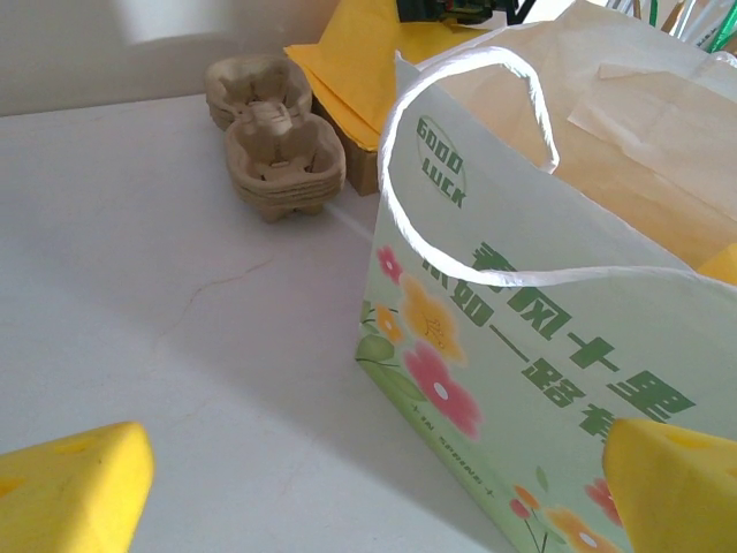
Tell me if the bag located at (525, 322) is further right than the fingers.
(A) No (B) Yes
B

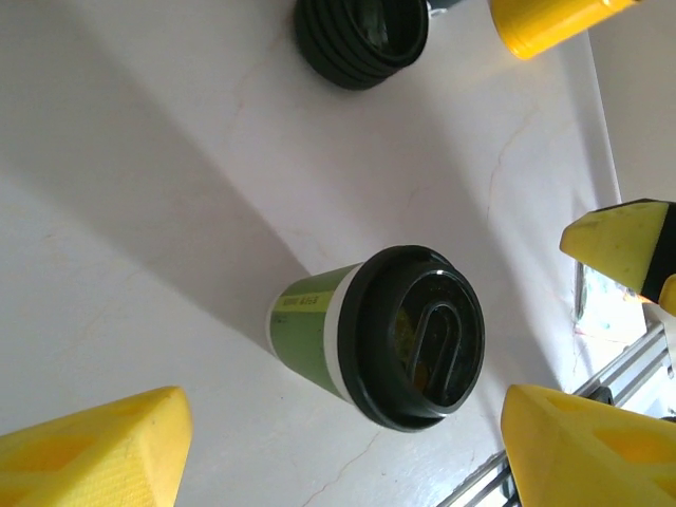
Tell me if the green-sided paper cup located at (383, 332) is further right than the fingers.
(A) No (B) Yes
B

